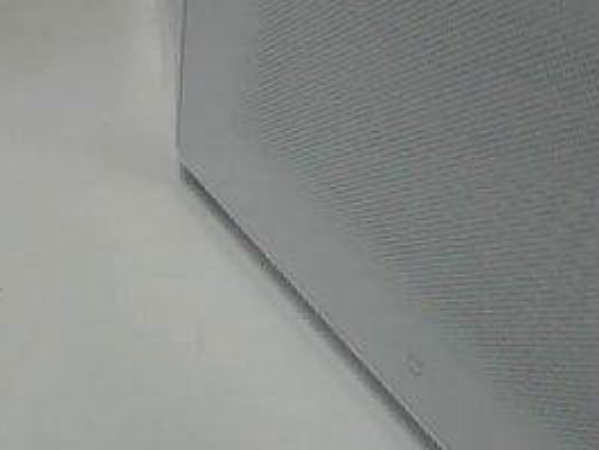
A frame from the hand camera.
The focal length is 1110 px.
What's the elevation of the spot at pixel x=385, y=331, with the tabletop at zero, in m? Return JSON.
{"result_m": 0.032}

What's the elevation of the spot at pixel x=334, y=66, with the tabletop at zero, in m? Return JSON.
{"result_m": 0.126}

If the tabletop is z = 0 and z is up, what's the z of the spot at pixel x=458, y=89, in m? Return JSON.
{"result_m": 0.153}

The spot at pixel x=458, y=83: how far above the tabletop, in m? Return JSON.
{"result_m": 0.154}

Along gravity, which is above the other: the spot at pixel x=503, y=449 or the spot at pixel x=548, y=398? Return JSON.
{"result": "spot at pixel x=548, y=398"}

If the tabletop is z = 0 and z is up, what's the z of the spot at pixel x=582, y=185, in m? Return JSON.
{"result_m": 0.154}

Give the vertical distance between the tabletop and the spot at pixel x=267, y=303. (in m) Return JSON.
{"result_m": 0.000}

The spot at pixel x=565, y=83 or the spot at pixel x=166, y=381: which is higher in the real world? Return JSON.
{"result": "spot at pixel x=565, y=83"}

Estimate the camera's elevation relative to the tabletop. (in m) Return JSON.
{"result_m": 0.361}

